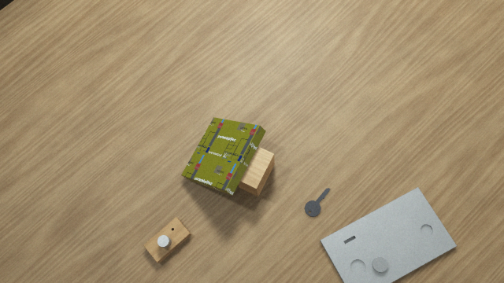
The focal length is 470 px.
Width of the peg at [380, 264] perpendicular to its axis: 2.0 centimeters
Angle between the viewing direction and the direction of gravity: 19°
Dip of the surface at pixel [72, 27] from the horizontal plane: 0°
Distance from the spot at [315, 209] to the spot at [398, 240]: 12.4 centimeters
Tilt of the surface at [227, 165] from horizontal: 36°
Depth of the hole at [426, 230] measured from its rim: 0.3 centimeters
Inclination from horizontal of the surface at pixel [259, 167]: 0°
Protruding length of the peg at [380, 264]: 0.7 centimeters
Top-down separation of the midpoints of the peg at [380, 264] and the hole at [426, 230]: 8.5 centimeters
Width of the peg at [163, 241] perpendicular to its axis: 1.6 centimeters
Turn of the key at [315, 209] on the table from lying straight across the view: 58°
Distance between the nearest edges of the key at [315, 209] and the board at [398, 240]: 3.3 centimeters
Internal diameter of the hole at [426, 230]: 1.7 centimeters
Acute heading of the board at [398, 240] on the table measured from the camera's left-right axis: 27°
